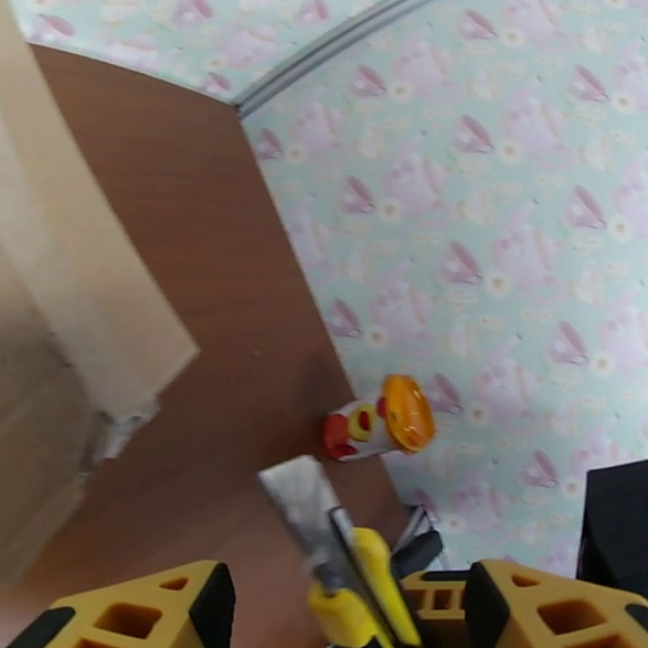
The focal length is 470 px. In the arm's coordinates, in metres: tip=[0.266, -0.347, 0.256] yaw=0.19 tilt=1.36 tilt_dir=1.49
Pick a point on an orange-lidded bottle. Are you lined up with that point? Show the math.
Orange-lidded bottle: pixel (378, 420)
Spot straight below the gripper: (38, 597)
Offset right in the image ≈ 0.268 m
Offset up in the image ≈ 0.262 m
Image right, in the arm's axes = (cos(yaw), sin(yaw)) = (cos(0.19), sin(0.19)) = (0.982, 0.189)
Image up, in the arm's axes = (-sin(yaw), cos(yaw)) = (-0.189, 0.982)
Move = offset right · image right + offset up · image up = 0.268 · (0.982, 0.189) + 0.262 · (-0.189, 0.982) = (0.214, 0.308) m
Target = tip + move = (0.266, -0.347) + (0.214, 0.308) = (0.480, -0.039) m
Distance to move = √(0.214² + 0.308²) = 0.375 m
Lined up (within 0.02 m)? 0.375 ≥ 0.02, so no
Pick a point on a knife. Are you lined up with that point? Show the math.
Knife: pixel (350, 574)
Spot straight below the gripper: (38, 597)
Offset right in the image ≈ 0.018 m
Offset up in the image ≈ 0.008 m
Image right, in the arm's axes = (cos(yaw), sin(yaw)) = (cos(0.19), sin(0.19)) = (0.982, 0.189)
Image up, in the arm's axes = (-sin(yaw), cos(yaw)) = (-0.189, 0.982)
Move = offset right · image right + offset up · image up = 0.018 · (0.982, 0.189) + 0.008 · (-0.189, 0.982) = (0.016, 0.011) m
Target = tip + move = (0.266, -0.347) + (0.016, 0.011) = (0.282, -0.336) m
Distance to move = √(0.016² + 0.011²) = 0.019 m
Lined up (within 0.02 m)? 0.019 < 0.02, so yes
